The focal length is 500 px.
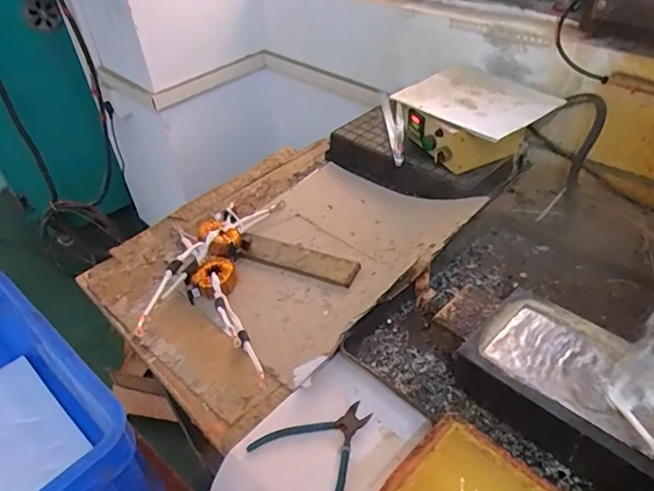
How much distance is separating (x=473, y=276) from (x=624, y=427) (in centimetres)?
31.5

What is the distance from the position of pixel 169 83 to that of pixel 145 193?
17.01 inches

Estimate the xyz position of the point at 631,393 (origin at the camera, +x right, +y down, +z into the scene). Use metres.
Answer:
(0.315, 0.153, 0.517)

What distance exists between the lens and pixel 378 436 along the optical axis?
1.941 ft

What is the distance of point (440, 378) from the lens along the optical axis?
64.3 cm

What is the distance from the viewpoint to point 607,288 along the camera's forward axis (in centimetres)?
73.5

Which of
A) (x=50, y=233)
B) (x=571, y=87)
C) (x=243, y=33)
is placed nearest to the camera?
(x=571, y=87)

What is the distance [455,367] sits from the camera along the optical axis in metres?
0.650

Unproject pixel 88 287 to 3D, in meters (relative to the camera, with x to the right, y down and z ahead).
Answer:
(-0.412, 0.072, 0.864)

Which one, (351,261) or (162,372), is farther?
(351,261)

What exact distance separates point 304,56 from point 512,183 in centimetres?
73.8

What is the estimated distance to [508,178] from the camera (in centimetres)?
97.5

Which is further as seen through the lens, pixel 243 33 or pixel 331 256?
pixel 243 33

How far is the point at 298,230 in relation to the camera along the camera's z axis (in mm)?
929

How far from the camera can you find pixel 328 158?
1.093 meters

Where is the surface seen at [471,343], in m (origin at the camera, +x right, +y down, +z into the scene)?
(0.168, 0.114, 0.583)

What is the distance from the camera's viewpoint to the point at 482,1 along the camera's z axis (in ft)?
3.431

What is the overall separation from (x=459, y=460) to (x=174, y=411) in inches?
45.31

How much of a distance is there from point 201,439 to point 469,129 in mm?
1169

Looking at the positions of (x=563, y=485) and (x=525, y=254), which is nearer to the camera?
(x=563, y=485)

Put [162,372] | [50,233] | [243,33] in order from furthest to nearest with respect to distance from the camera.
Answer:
1. [50,233]
2. [243,33]
3. [162,372]

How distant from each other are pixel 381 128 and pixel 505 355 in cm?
64.3

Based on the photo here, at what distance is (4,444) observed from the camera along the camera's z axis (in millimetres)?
745
